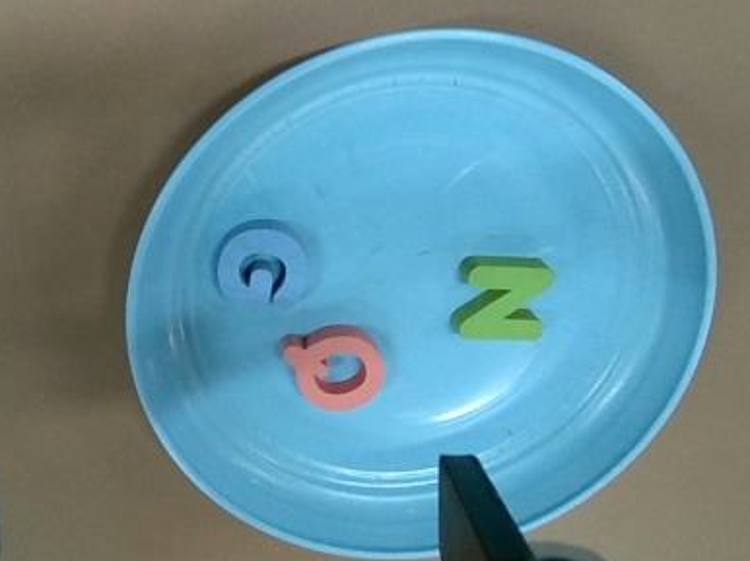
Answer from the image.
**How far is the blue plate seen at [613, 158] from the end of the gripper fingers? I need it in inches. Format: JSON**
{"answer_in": 7}

